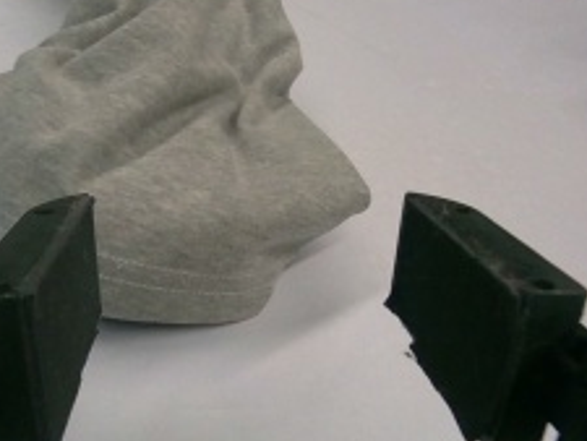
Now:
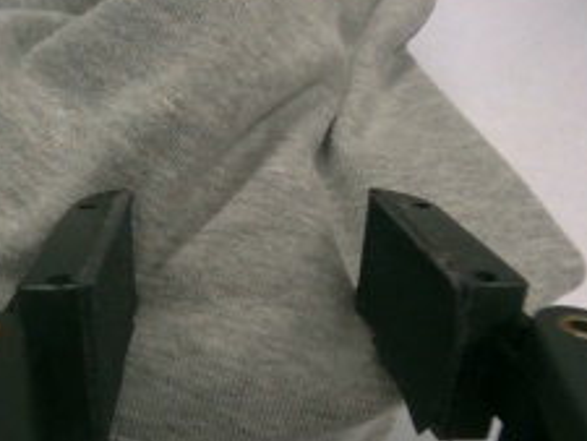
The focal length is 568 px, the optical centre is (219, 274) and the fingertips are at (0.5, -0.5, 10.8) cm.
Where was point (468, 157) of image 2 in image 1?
[315, 141]
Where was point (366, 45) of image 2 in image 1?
[256, 82]
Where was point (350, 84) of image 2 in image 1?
[246, 99]
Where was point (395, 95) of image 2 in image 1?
[277, 113]
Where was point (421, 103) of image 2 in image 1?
[292, 118]
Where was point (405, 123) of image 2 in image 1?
[282, 126]
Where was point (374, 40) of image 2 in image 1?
[261, 79]
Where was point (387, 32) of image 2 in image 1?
[270, 77]
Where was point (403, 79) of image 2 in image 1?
[282, 108]
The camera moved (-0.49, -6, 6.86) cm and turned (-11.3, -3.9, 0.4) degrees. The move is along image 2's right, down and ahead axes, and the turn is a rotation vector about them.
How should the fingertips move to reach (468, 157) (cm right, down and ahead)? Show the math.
In image 1: (315, 141)
Lens distortion: small
With the camera's turn undone = (315, 141) rotated by (11.3, 3.9, -0.4) degrees = (362, 11)
Shift in y = 11 - 157 = -146 px
Pixels from centre = 11 - 274 = -263 px
Depth = (focal length * move down - pixels from centre * move ahead) / shift = (568 * (-6) - (-263) * 6.86) / (-146) = (-3408 - (-1804.18)) / (-146) = -1603.82 / (-146) = 11.0 cm
Right of the camera = (x - centre x) * depth / focal length = (468 - 219) * 11.0 / 568 = 4.8 cm
Down from the camera = (y - centre y) * depth / focal length = (157 - 274) * 11.0 / 568 = -2.3 cm
From the fingertips = (right, down, depth) - fingertips = (4.8, -2.3, 11.0) - (0.5, -0.5, 10.8) = (4.3, -1.8, 0.2) cm
Between the fingers? maybe
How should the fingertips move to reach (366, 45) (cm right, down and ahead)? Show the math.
In image 1: (256, 82)
Lens distortion: small
With the camera's turn undone = (256, 82) rotated by (11.3, 3.9, -0.4) degrees = (299, -56)
Shift in y = -56 - 45 = -101 px
Pixels from centre = -56 - 274 = -330 px
Depth = (focal length * move down - pixels from centre * move ahead) / shift = (568 * (-6) - (-330) * 6.86) / (-101) = (-3408 - (-2263.8)) / (-101) = -1144.2 / (-101) = 11.3 cm
Right of the camera = (x - centre x) * depth / focal length = (366 - 219) * 11.3 / 568 = 2.9 cm
Down from the camera = (y - centre y) * depth / focal length = (45 - 274) * 11.3 / 568 = -4.6 cm
From the fingertips = (right, down, depth) - fingertips = (2.9, -4.6, 11.3) - (0.5, -0.5, 10.8) = (2.4, -4.1, 0.5) cm
Between the fingers? no
